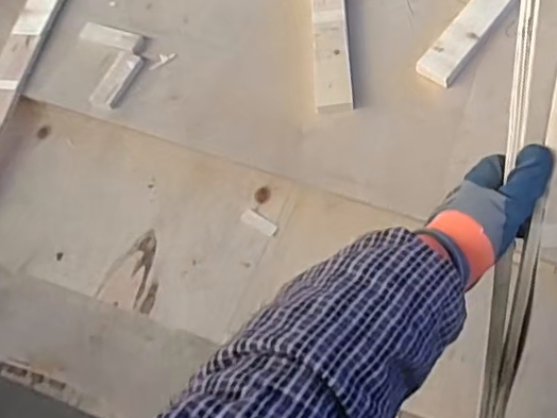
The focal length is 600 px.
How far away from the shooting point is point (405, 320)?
363 millimetres

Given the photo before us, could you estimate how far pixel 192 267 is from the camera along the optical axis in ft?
2.737

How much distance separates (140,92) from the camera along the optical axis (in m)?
0.928

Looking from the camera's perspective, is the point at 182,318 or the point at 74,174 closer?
the point at 182,318

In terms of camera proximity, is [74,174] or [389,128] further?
[74,174]

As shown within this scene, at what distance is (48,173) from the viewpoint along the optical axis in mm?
920

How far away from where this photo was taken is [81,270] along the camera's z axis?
87.3 centimetres

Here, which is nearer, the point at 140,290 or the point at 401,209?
the point at 401,209

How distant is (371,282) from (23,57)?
0.786 meters

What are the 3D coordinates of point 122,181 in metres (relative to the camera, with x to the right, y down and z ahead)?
(-0.209, -0.043, 0.896)

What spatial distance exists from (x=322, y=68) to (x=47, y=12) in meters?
0.456

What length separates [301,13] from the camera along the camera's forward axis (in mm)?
894

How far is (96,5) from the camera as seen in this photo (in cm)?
99.0

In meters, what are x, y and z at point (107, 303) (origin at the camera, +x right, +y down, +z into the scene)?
(-0.209, 0.115, 0.850)

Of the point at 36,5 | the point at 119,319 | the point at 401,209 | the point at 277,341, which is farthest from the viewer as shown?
the point at 36,5

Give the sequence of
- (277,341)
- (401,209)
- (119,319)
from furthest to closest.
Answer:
(119,319), (401,209), (277,341)

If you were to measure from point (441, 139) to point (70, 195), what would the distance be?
0.517 meters

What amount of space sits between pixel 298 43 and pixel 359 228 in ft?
0.989

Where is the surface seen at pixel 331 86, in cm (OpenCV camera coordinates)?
(7.5, -17.4, 84.3)

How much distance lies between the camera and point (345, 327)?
0.349 meters

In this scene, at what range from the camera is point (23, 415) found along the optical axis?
156.6 centimetres

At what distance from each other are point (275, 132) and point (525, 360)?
44.2 cm

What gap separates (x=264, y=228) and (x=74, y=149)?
30.3cm
